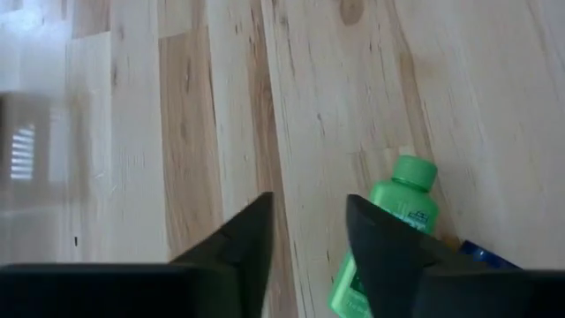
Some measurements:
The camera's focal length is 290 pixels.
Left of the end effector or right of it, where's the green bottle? right
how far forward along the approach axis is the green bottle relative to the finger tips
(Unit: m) approximately 0.047 m
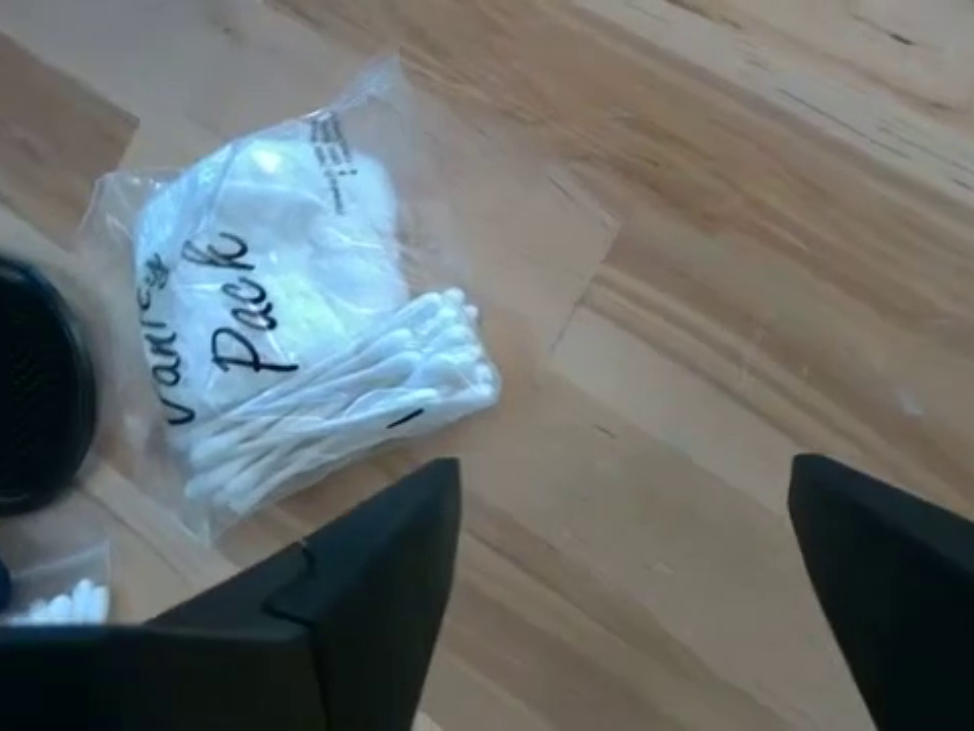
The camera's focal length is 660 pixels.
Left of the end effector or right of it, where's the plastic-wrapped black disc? left
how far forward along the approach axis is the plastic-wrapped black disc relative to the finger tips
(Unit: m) approximately 0.083 m
